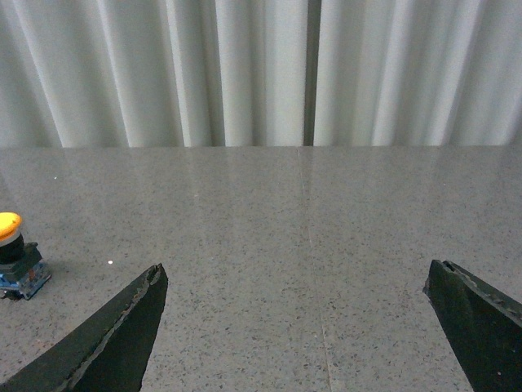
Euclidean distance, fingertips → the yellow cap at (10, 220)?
about 30 centimeters
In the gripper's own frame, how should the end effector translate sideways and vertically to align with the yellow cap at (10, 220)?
left: 23 centimeters, down: 9 centimeters
